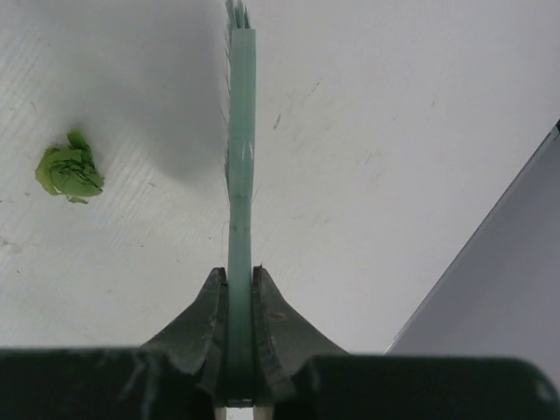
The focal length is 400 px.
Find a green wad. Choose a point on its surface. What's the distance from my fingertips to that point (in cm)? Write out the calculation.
Where the fingertips would meet: at (237, 271), depth ≈ 14.9 cm
Green wad: at (70, 177), depth ≈ 24.4 cm
Ahead = object depth - fingertip depth = 24.4 - 14.9 = 9.5 cm
Right of the fingertips ≈ -10.3 cm
Down from the fingertips ≈ -4.6 cm
Distance = √(ahead² + right² + down²) = √(9.5² + (-10.3)² + (-4.6)²) = 14.7 cm
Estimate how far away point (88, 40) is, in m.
0.240
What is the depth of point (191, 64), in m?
0.269
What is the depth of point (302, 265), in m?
0.373
